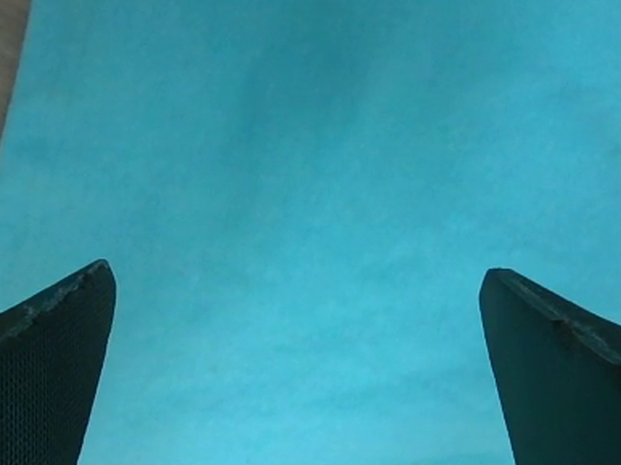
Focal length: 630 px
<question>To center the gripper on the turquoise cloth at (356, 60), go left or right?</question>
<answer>right</answer>
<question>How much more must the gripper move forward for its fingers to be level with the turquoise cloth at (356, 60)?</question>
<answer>8.2 centimetres</answer>
